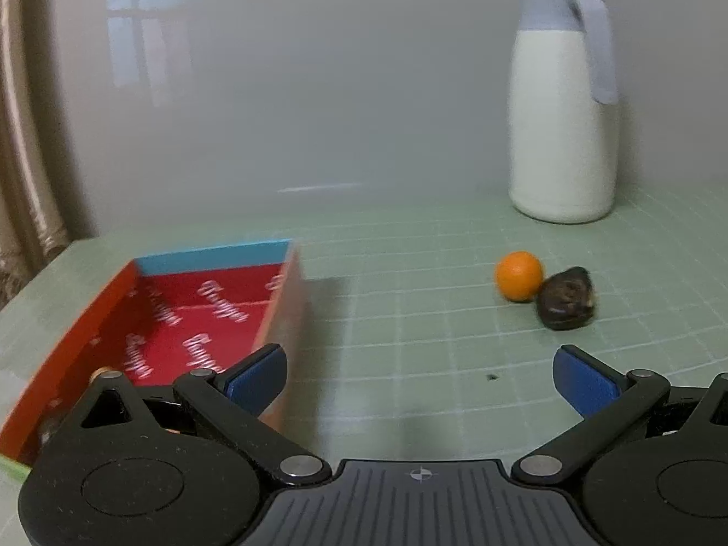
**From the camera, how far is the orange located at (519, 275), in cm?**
Somewhere near 30 cm.

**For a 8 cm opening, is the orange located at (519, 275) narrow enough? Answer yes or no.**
Yes

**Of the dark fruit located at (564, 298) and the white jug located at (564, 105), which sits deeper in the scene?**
The white jug, I'd say.

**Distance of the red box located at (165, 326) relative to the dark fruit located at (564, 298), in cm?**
Best guess: 33 cm.

